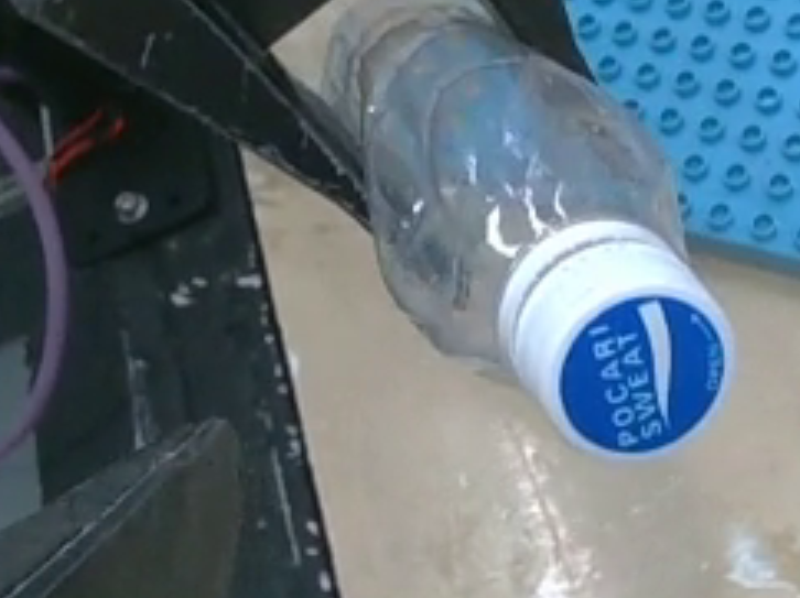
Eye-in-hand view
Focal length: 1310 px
If you crop this photo from the bottom edge upward, is the white cap at (609, 328) the last of the two to be cut away, compared with the bottle at (523, 189)?
no
Sweeping your gaze down the frame from its upper edge, which would you notice first, the white cap at (609, 328) or the bottle at (523, 189)?
the bottle
Which image direction, right or left, takes a centred tool away from the white cap at (609, 328)?
left
